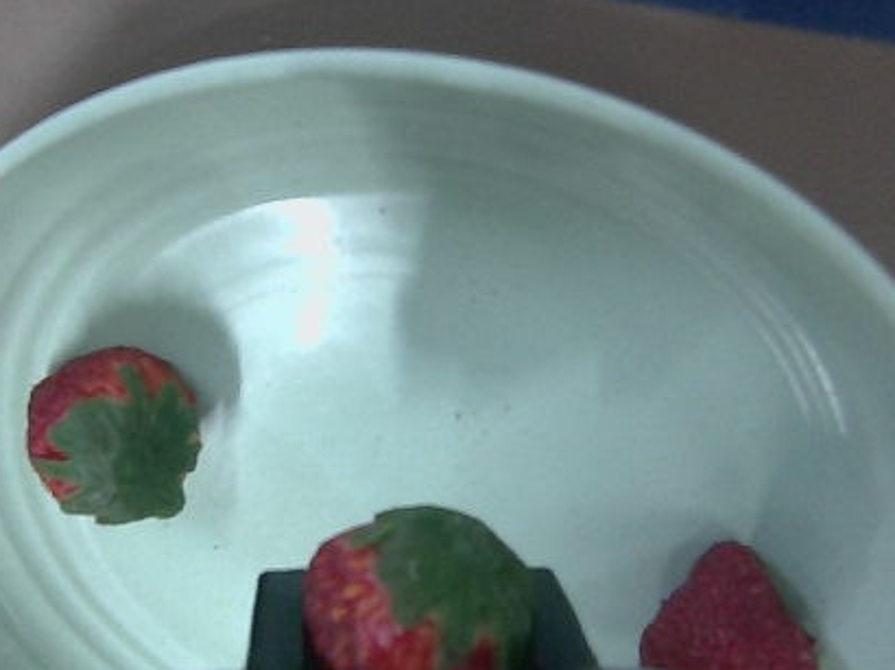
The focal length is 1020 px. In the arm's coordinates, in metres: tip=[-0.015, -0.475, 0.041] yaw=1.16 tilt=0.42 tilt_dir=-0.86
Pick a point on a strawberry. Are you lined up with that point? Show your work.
Strawberry: at (418, 599)
Going straight down, the gripper lands at: (439, 473)
Offset right in the image ≈ 0.004 m
Offset up in the image ≈ 0.027 m (measured in the arm's xy plane; from this camera angle, the point appears below the landing spot)
Image right, in the arm's axes = (cos(yaw), sin(yaw)) = (cos(1.16), sin(1.16)) = (0.399, 0.917)
Image up, in the arm's axes = (-sin(yaw), cos(yaw)) = (-0.917, 0.399)
Move = offset right × image right + offset up × image up = 0.004 × (0.399, 0.917) + 0.027 × (-0.917, 0.399) = (-0.023, 0.014) m
Target = tip + move = (-0.015, -0.475) + (-0.023, 0.014) = (-0.038, -0.461) m
Length of the move = √((-0.023)² + 0.014²) = 0.027 m
Lined up (within 0.02 m)? 0.027 ≥ 0.02, so no
